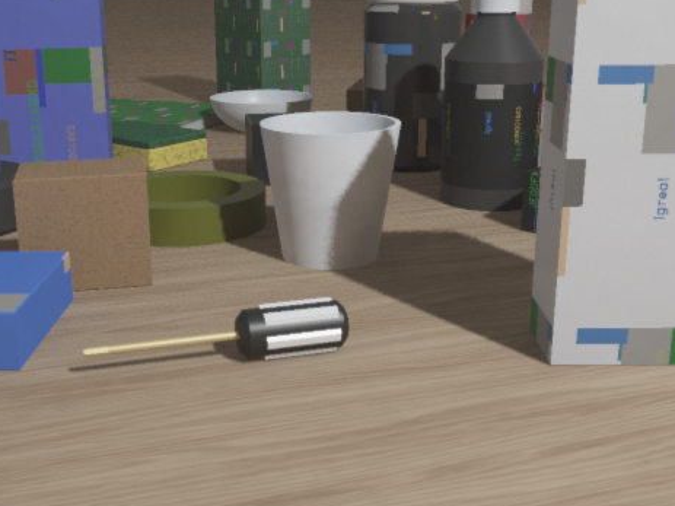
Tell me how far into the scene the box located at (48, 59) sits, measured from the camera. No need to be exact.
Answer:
0.66 metres.
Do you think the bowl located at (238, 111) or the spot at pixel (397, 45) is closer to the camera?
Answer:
The spot at pixel (397, 45).
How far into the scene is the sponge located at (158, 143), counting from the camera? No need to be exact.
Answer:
0.75 metres.
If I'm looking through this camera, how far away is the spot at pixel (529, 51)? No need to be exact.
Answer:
0.62 metres.
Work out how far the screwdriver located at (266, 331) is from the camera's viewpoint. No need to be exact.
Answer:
0.39 metres.
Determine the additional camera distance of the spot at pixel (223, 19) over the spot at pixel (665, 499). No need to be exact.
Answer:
0.74 metres.
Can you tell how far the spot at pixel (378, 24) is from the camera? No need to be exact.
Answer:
0.73 metres.
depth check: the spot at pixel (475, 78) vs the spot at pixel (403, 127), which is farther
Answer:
The spot at pixel (403, 127).
